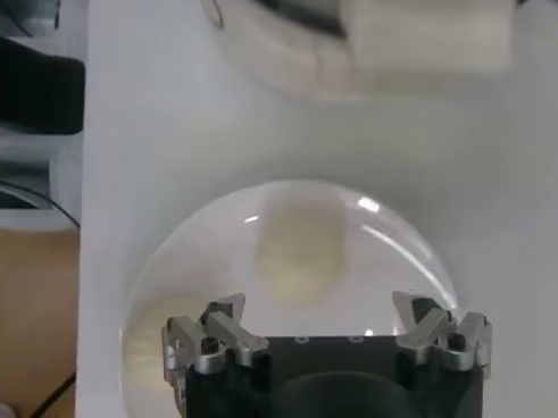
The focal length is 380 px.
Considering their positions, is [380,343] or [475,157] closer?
[380,343]

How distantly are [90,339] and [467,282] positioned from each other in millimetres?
360

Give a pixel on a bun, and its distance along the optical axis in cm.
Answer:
(299, 250), 34.8 cm

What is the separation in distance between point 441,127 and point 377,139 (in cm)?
6.4

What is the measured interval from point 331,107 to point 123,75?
19.9 cm

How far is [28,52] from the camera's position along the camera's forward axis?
797mm

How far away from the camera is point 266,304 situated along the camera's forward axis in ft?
1.15

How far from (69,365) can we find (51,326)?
122 mm

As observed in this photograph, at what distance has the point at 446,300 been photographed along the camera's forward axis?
1.114 ft

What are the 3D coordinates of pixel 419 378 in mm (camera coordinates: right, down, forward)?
(52, 63, 135)

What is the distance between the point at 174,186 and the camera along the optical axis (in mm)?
362

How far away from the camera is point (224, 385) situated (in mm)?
135

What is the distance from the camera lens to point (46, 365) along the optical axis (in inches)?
43.67

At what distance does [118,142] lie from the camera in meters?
0.36

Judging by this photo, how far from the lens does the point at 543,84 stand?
1.171 feet

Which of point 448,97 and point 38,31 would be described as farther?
point 38,31

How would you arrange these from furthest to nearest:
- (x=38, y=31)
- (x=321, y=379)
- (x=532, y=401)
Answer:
(x=38, y=31) → (x=532, y=401) → (x=321, y=379)

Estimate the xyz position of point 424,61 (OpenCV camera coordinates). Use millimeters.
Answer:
(68, -68, 171)
